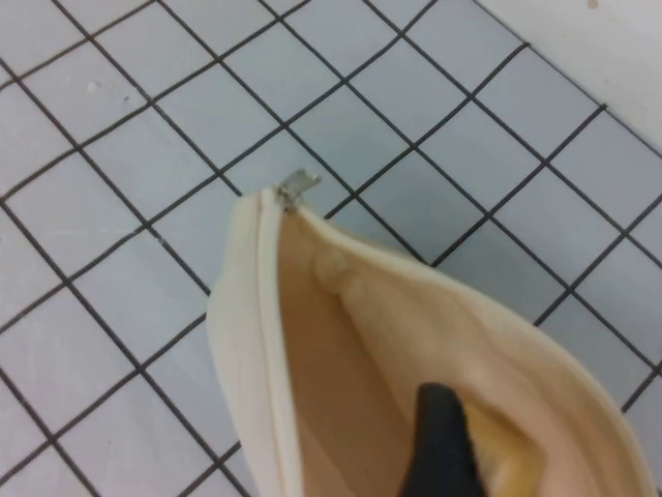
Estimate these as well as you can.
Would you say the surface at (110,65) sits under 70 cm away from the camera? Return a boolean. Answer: True
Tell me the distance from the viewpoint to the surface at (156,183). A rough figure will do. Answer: 31 cm
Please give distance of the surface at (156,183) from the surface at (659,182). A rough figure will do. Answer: 28 cm
